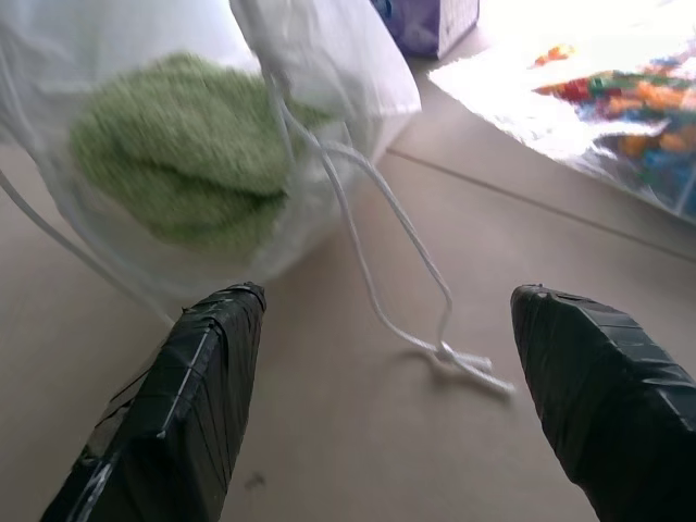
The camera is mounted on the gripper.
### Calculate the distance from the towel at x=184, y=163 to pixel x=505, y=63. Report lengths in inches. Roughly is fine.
Estimated: 10 in.

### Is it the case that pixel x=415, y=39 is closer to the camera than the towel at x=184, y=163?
No

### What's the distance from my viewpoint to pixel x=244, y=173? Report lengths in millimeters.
Looks like 154 mm.

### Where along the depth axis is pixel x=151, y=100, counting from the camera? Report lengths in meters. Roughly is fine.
Roughly 0.15 m.

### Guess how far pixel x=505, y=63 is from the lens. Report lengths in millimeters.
About 295 mm.

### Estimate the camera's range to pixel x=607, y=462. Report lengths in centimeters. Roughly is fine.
7 cm or so.

